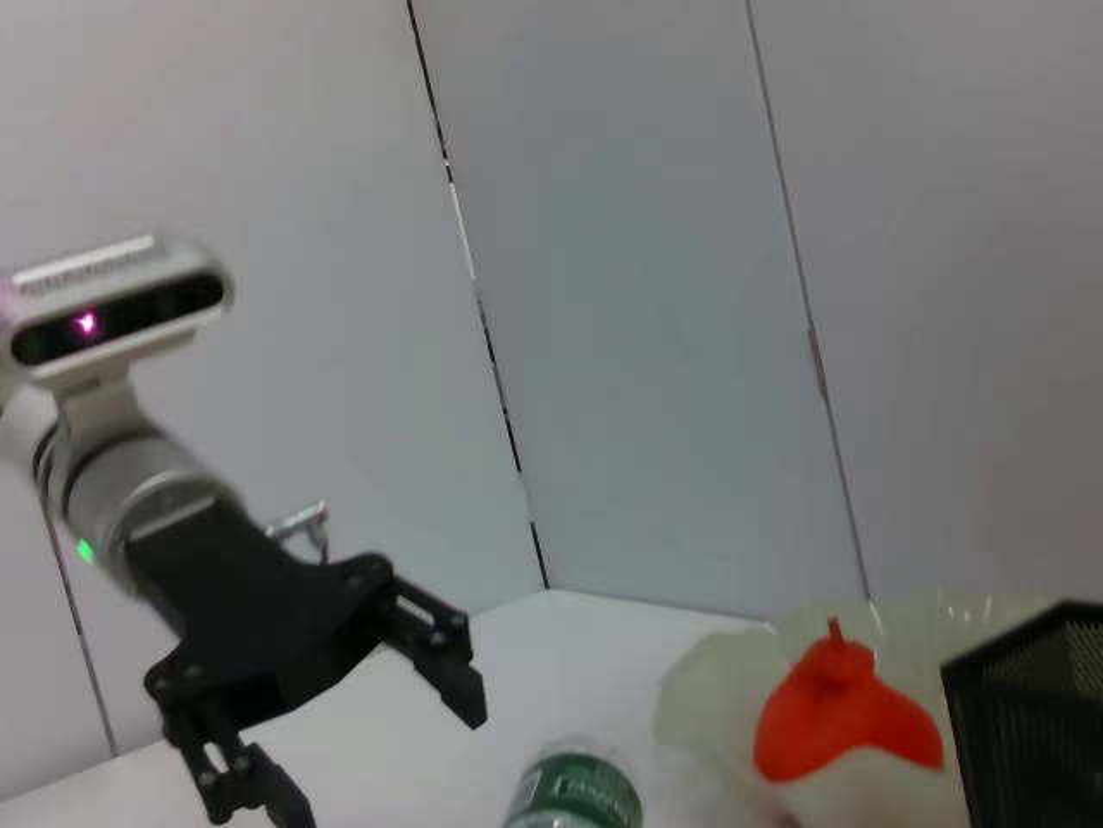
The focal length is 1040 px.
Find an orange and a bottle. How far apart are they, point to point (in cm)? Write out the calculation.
Orange: at (845, 715), depth ≈ 46.5 cm
Bottle: at (579, 792), depth ≈ 43.1 cm
Gap in the image plane ≈ 12.0 cm
Depth gap = 46.5 - 43.1 = 3.4 cm
Distance = sqrt(gap in the image plane^2 + depth gap^2) = sqrt(12.0^2 + 3.4^2) = 12.5 cm
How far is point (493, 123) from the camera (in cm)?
91.3
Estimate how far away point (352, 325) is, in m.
0.940
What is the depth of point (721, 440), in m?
0.771
